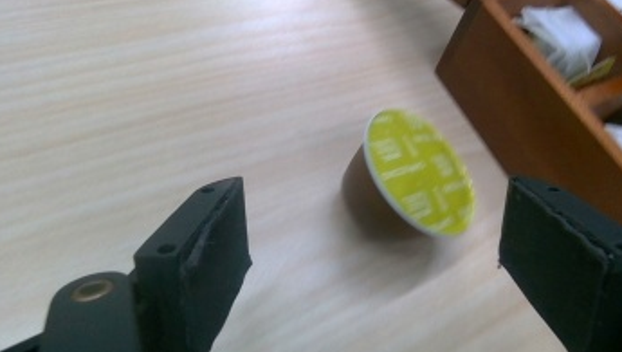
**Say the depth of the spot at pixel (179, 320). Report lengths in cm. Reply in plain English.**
The spot at pixel (179, 320) appears at a camera distance of 6.9 centimeters.

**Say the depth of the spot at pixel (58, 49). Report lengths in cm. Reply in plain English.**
The spot at pixel (58, 49) appears at a camera distance of 19.1 centimeters.

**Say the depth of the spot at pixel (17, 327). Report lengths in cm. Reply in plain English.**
The spot at pixel (17, 327) appears at a camera distance of 13.5 centimeters.

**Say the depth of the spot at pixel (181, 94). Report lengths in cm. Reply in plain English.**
The spot at pixel (181, 94) appears at a camera distance of 18.6 centimeters.

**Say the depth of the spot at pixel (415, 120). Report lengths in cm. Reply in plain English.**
The spot at pixel (415, 120) appears at a camera distance of 16.3 centimeters.

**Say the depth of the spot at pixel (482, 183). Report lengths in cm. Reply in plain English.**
The spot at pixel (482, 183) appears at a camera distance of 18.1 centimeters.

